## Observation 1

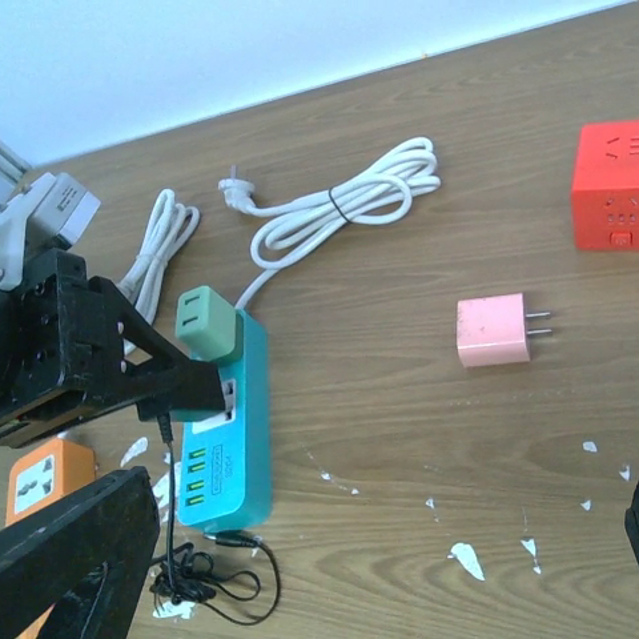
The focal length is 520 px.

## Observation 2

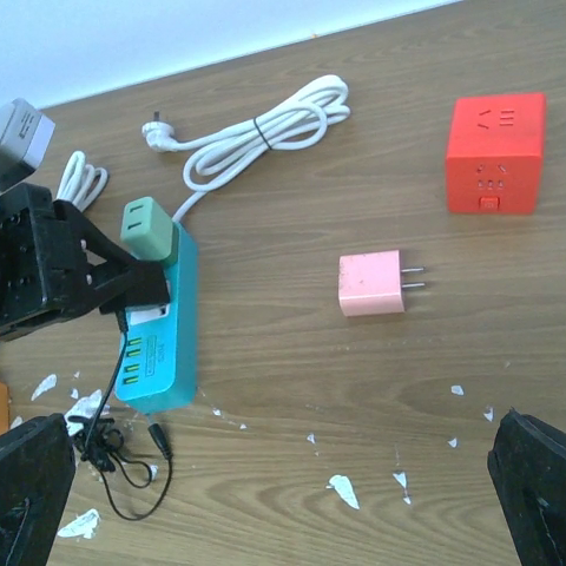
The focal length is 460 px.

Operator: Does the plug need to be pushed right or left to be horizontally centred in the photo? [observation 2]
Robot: Left.
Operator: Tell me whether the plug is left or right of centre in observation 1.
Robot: Right.
